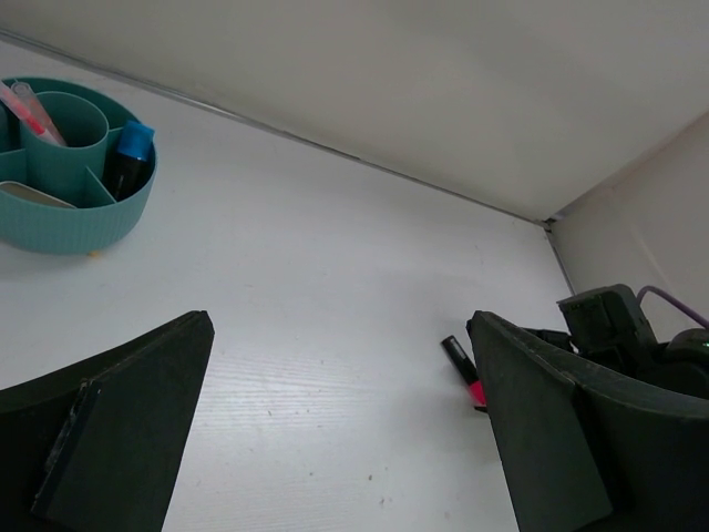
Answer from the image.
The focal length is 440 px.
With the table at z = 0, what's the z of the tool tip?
roughly 31 centimetres
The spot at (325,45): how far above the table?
roughly 15 centimetres
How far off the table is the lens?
roughly 43 centimetres
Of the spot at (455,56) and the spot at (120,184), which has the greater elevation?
the spot at (455,56)
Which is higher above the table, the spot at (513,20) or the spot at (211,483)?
the spot at (513,20)
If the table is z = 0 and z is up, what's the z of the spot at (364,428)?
roughly 0 centimetres
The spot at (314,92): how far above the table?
roughly 7 centimetres
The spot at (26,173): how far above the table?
roughly 7 centimetres
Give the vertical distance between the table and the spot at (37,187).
roughly 6 centimetres
